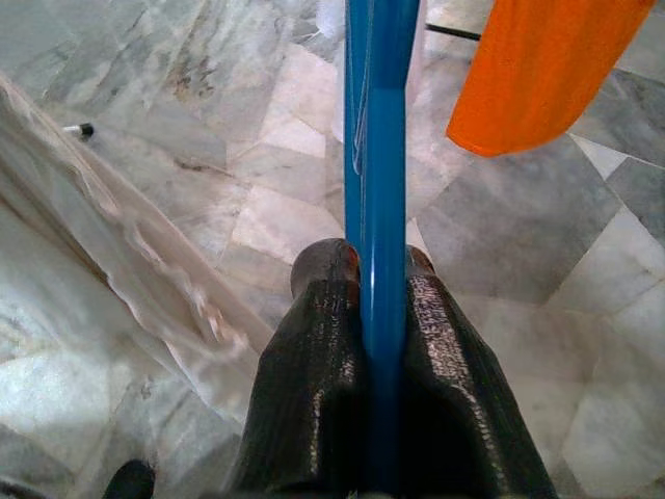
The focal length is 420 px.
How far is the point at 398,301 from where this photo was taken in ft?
0.208

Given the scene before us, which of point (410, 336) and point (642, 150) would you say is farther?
point (642, 150)

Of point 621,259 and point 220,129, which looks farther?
point 220,129

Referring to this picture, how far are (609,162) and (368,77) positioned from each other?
1.112 m

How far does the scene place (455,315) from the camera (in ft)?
0.215

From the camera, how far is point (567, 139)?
3.278 ft

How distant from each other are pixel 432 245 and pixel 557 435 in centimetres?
39.8

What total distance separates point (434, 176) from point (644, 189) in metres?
0.466

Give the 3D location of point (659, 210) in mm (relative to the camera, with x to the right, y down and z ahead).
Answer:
(712, -75, 904)

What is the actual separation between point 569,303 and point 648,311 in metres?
0.151

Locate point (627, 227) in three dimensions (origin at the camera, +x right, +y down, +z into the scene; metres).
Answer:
(0.630, -0.038, 0.887)

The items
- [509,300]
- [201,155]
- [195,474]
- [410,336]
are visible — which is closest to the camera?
[410,336]

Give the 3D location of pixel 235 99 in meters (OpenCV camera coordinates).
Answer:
(-0.252, -0.382, 1.103)

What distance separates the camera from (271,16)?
1287 millimetres

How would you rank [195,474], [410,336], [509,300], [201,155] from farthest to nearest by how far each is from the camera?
1. [201,155]
2. [509,300]
3. [195,474]
4. [410,336]

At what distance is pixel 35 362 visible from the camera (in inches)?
30.28

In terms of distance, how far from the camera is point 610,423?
708 millimetres

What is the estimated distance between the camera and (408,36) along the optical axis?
0.210 feet

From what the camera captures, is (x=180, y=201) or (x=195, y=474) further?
(x=180, y=201)

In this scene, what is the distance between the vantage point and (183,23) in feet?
4.225

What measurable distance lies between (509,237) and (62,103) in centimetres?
118.2

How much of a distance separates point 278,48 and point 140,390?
96.2 centimetres

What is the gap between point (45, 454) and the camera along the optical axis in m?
0.693
